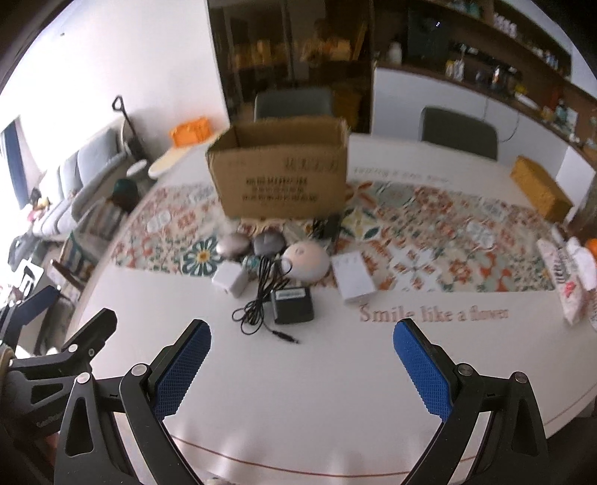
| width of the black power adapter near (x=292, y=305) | 0.05 m |
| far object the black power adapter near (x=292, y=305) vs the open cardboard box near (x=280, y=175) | the open cardboard box |
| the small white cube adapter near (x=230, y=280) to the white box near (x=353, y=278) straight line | 0.18 m |
